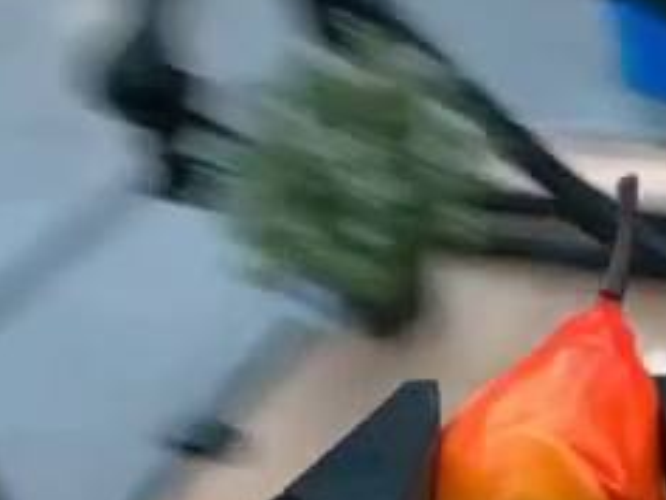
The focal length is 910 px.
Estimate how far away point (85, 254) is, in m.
2.428
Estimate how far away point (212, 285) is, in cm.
221.5
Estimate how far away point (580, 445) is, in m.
0.087
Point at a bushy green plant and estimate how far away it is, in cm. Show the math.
Position in the image: (358, 169)
Edges: (264, 91), (432, 245)
Apparent span = √((432 - 264)² + (245 - 91)²) = 228 px
Actual span ≈ 14.2 cm
Depth = focal length · actual span / apparent span = 910 · 14.2 / 228 = 56.7 cm
